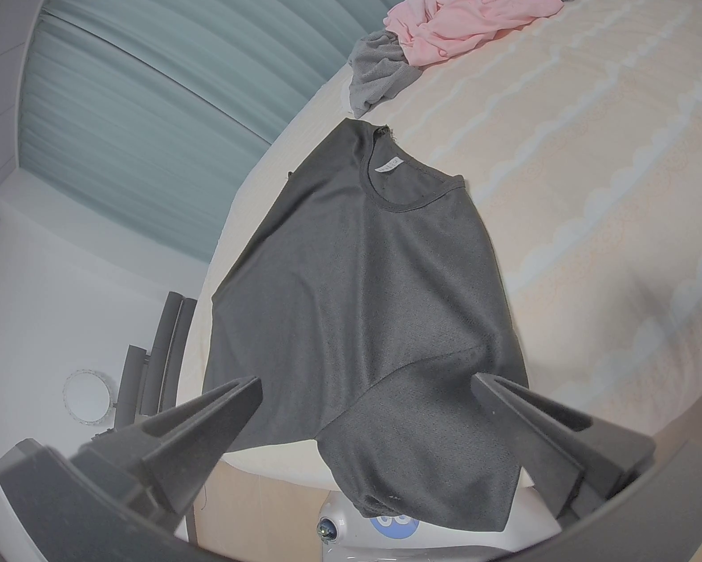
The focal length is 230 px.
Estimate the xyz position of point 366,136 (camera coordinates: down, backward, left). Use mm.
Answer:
(-212, -304, -22)

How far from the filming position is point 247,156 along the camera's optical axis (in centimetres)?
151.9

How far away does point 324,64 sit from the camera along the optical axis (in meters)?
1.060

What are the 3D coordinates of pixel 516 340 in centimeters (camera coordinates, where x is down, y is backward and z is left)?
(3.4, -10.9, -9.1)

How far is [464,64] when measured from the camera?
0.745 ft

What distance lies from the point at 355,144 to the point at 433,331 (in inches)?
11.43

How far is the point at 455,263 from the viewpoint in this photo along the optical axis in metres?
0.150

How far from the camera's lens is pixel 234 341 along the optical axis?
0.412 meters

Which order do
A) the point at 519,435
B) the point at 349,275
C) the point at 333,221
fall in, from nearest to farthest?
1. the point at 519,435
2. the point at 349,275
3. the point at 333,221

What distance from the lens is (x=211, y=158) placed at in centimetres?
149.3

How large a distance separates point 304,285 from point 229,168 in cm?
180.9

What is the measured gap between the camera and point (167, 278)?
2.126 m

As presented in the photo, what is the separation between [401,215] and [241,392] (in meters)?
0.190

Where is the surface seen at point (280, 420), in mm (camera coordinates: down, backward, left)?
(153, -230, 78)

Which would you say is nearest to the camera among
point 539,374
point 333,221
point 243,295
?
point 539,374

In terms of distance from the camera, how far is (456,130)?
0.201 m

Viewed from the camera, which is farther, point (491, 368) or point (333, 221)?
point (333, 221)

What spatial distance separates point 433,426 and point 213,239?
103.25 inches

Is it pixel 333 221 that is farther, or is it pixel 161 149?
pixel 161 149

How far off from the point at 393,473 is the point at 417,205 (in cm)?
21.3

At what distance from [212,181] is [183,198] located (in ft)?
1.288

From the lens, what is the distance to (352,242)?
24.7cm

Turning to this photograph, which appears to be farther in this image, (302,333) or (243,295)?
(243,295)
